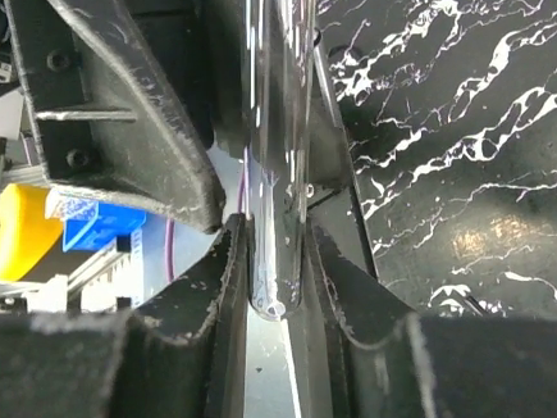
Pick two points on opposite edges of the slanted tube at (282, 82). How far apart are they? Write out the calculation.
Real span: about 1.4 cm
Edges: (243, 82), (310, 82)
Span in pixels = 310 - 243 = 67 px
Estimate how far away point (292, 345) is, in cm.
52.4
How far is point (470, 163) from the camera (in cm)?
41.3
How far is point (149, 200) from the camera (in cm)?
12.8
